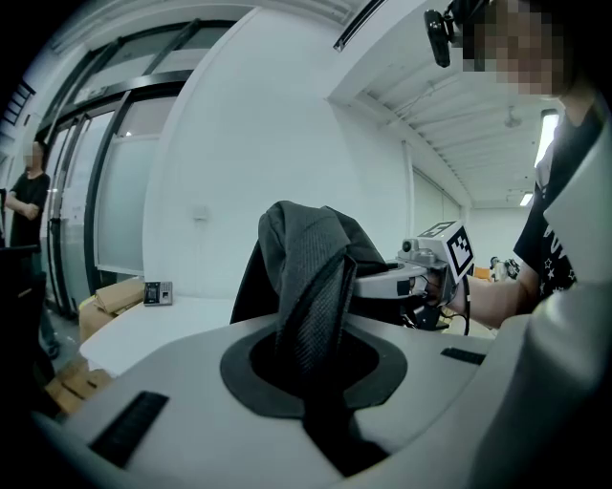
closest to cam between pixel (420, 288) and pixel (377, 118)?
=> Pixel (420, 288) is closer.
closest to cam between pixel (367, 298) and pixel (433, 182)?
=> Pixel (367, 298) is closer.
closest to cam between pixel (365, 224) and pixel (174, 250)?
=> Pixel (174, 250) is closer.
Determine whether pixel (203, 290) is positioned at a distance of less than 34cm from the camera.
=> No.
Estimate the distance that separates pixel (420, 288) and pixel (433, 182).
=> Estimated: 311cm.
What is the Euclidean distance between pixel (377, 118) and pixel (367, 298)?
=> Straight line: 183cm.
